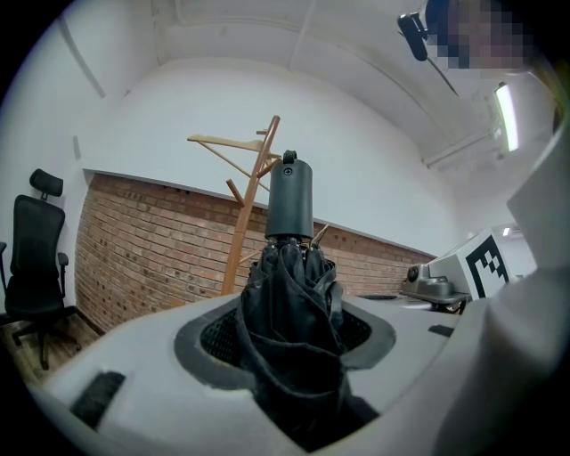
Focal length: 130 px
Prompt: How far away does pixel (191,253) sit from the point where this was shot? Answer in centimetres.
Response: 70.9cm

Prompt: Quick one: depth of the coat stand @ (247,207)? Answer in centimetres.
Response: 38.7cm

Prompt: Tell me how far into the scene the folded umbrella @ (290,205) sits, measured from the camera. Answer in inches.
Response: 3.9in

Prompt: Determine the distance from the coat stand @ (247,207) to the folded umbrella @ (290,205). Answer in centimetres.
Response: 31.4cm

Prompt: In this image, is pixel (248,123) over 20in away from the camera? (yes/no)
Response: yes

